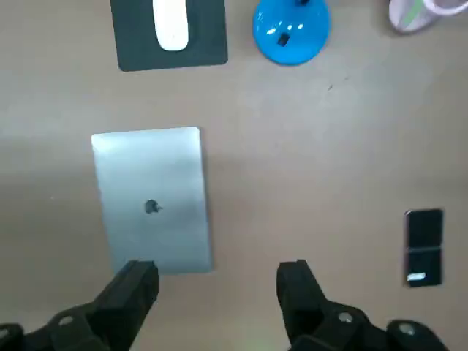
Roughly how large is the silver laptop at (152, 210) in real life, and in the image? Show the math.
Physical size ≈ 28.4 cm
Endpoints: (145, 131), (158, 267)
Size in the image = √((158 - 145)² + (267 - 131)²) = 137 px
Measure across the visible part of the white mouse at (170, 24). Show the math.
Physical size ≈ 5.8 cm
Endpoints: (155, 26), (187, 23)
Size in the image = √((187 - 155)² + (26 - 23)²) = 32 px
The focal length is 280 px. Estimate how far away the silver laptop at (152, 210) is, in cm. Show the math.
Depth = focal length × physical size / size in the image = 280 × 28.4 / 137 = 58.0 cm
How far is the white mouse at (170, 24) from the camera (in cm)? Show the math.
Depth = focal length × physical size / size in the image = 280 × 5.8 / 32 = 50.8 cm
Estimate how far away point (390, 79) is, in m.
0.53
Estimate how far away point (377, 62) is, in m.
0.52
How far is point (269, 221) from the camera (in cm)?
57.9
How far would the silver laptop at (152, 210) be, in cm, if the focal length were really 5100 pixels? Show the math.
Depth = focal length × physical size / size in the image = 5100 × 28.4 / 137 = 1057.2 cm
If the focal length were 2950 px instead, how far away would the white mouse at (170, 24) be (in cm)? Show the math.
Depth = focal length × physical size / size in the image = 2950 × 5.8 / 32 = 534.7 cm
